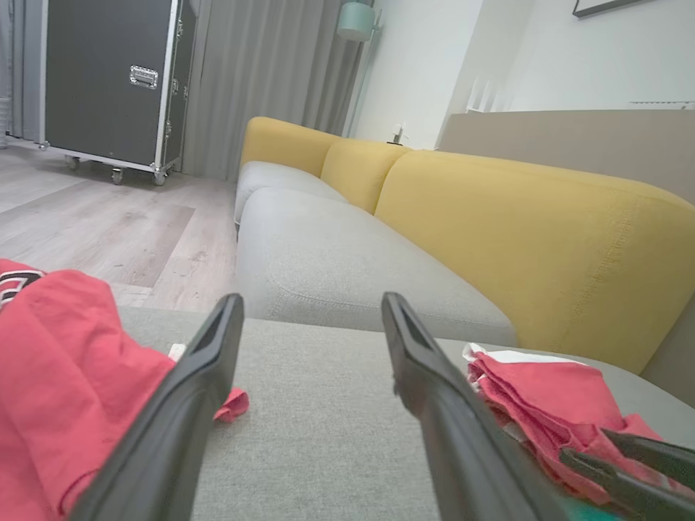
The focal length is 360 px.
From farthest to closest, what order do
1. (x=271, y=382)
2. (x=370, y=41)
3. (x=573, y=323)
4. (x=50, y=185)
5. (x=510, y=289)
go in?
(x=370, y=41), (x=50, y=185), (x=510, y=289), (x=573, y=323), (x=271, y=382)

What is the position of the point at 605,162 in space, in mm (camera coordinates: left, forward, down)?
(-730, 1075, -278)

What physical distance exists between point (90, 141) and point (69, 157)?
1.218ft

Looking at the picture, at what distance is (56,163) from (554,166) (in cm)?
294.8

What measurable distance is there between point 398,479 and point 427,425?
0.195 m

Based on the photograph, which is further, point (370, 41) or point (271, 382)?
point (370, 41)

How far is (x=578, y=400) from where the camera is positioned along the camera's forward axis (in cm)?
31.1

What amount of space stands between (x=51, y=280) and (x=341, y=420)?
0.228m

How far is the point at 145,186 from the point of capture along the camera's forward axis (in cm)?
234.3

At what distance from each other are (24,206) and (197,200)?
41.13 inches

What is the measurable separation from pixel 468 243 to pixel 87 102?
2.311 meters

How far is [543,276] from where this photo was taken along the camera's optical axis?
2.645 ft

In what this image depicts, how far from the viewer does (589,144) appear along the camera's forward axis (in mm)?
1132

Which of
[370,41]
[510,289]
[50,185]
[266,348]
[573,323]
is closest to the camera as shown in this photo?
[266,348]

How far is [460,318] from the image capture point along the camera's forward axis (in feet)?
2.407

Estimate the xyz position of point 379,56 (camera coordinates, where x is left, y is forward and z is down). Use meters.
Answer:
(-0.252, 2.920, -1.635)

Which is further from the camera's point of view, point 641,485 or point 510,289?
point 510,289

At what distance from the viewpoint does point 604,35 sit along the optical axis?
4.704 ft

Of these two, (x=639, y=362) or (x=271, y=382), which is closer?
(x=271, y=382)

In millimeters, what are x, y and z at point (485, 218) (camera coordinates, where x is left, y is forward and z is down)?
(-374, 1016, -115)

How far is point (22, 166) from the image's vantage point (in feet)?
6.520

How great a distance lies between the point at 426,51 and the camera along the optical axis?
217.2 centimetres

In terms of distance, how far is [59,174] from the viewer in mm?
2047
